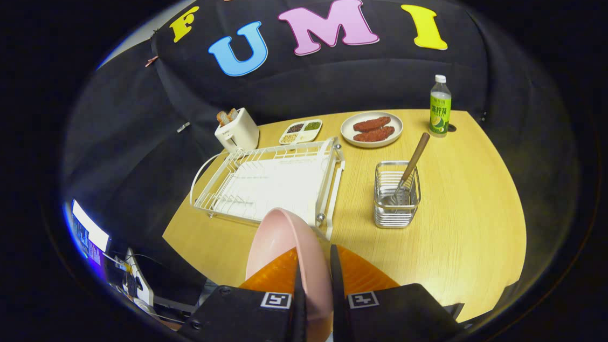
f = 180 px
### The white toaster at column 236, row 129 — depth? Round it. Tell me briefly.
That's 61 cm.

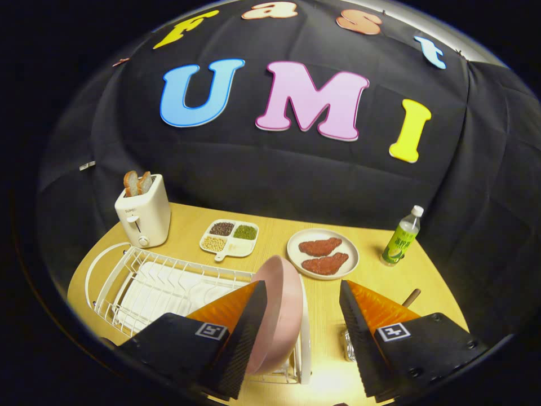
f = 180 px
### The bottle at column 402, row 237 — depth? Round it. Tell me briefly.
That's 37 cm.

